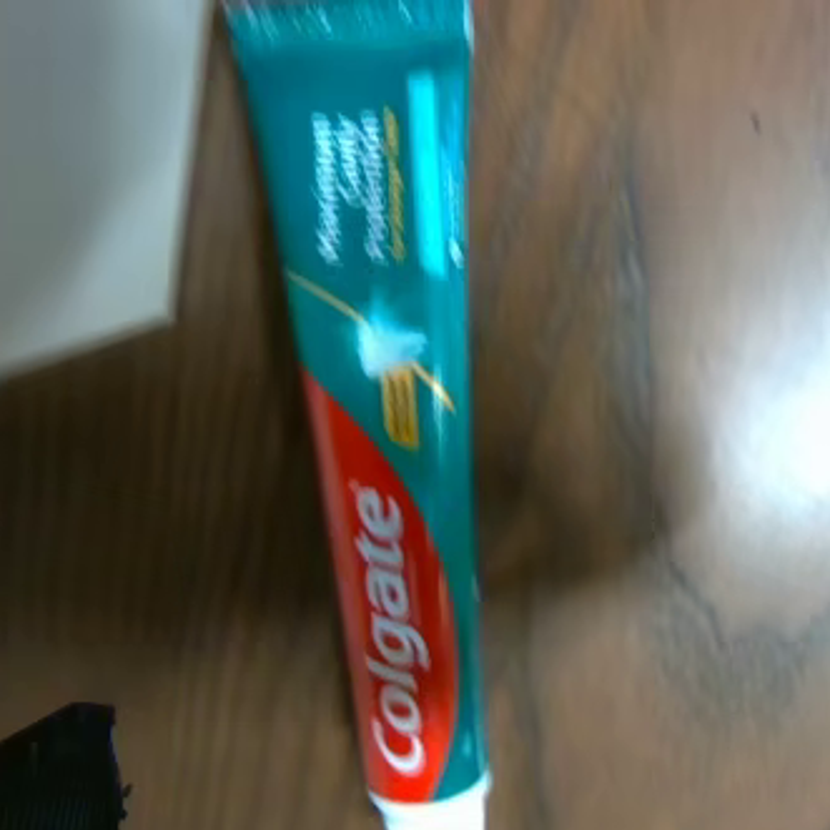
[request] Forward distance along the approach axis, fingertips to the tube? (Unit: centimeters)
[reply] 5.4 centimeters
[request] How much do the fingers need to go left or right to get in line with the tube? (Unit: centimeters)
[reply] 1.9 centimeters left
[request] In the wrist camera's image, what's the vertical gap between the tube and the gripper's pointing direction? (Unit: centimeters)
[reply] 7.1 centimeters up
